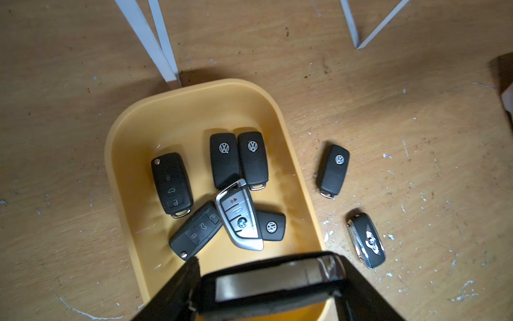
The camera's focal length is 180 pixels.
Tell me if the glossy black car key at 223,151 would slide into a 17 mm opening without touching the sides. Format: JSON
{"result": false}
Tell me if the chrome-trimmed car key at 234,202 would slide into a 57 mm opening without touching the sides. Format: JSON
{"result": true}
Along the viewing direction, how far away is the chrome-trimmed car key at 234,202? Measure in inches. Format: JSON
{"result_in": 8.0}
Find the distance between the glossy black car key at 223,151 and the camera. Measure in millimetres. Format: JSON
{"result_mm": 215}
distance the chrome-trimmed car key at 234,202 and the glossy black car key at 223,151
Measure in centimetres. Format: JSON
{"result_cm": 5.8}
